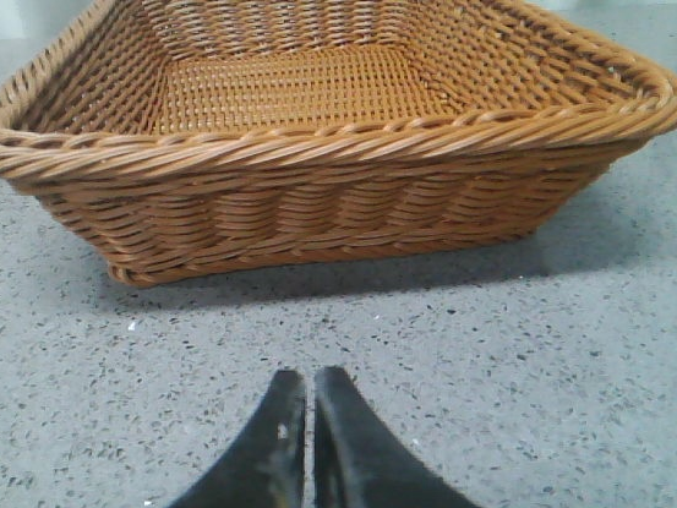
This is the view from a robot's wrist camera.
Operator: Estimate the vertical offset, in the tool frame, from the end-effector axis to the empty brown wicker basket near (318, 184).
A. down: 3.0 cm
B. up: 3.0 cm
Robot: B.
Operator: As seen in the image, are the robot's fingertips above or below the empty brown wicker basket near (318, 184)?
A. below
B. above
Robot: A.
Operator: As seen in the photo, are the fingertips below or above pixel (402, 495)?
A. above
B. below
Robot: A.
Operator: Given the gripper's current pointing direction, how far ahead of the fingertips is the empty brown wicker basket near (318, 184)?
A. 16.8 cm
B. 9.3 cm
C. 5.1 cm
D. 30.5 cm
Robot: B.
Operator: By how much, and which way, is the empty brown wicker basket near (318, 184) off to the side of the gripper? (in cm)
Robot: right: 0.6 cm
